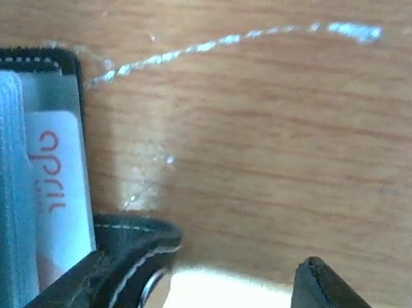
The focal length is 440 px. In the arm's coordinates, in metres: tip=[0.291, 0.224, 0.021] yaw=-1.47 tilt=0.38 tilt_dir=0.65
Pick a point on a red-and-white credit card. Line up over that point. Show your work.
Red-and-white credit card: at (59, 182)
Going straight down, the gripper lands at: (220, 249)
Gap right in the picture ≈ -0.033 m
Gap up in the picture ≈ 0.018 m
Picture right, in the arm's axes = (cos(yaw), sin(yaw)) = (cos(-1.47), sin(-1.47)) = (0.101, -0.995)
Picture up, in the arm's axes = (-sin(yaw), cos(yaw)) = (0.995, 0.101)
Move = gap right × picture right + gap up × picture up = -0.033 × (0.101, -0.995) + 0.018 × (0.995, 0.101) = (0.015, 0.035) m
New position = tip + move = (0.291, 0.224) + (0.015, 0.035) = (0.306, 0.259) m
Length of the move = √(0.015² + 0.035²) = 0.038 m
Lined up before moving (within 0.02 m)? 0.038 ≥ 0.02, so no
